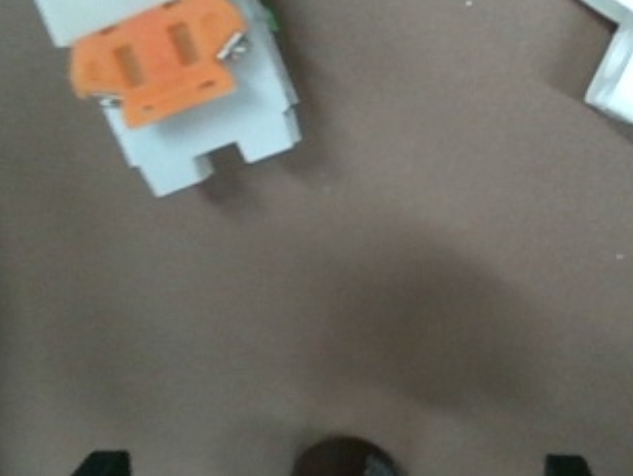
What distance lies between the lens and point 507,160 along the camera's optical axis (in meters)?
0.171

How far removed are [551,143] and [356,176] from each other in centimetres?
4.3

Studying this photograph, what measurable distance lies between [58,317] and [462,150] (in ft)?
0.341

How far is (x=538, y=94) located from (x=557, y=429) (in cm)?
7.8

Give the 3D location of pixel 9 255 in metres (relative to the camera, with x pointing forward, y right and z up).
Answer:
(0.196, -0.072, -0.004)

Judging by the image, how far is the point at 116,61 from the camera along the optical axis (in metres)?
0.150

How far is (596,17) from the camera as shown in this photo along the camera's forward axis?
0.160 meters

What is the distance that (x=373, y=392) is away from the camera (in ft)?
0.623

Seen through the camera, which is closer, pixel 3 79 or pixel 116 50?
pixel 116 50

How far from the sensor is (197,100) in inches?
5.91

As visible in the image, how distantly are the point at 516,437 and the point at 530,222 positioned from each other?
0.052 meters

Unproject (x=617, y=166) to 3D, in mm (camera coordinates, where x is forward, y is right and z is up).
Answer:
(167, 65, 15)

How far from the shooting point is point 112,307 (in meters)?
0.196

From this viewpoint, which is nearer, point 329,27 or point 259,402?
point 329,27

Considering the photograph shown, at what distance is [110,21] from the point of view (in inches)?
5.87

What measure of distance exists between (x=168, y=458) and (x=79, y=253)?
0.055 metres

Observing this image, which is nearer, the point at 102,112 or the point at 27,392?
the point at 102,112

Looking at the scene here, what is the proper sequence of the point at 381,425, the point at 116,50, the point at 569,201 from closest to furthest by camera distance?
the point at 116,50 → the point at 569,201 → the point at 381,425

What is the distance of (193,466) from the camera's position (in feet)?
0.666

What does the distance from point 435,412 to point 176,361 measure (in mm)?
63

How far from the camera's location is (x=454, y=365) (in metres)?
0.185

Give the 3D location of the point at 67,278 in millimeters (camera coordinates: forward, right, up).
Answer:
(196, -58, -9)

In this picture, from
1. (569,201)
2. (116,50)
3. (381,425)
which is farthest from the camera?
(381,425)
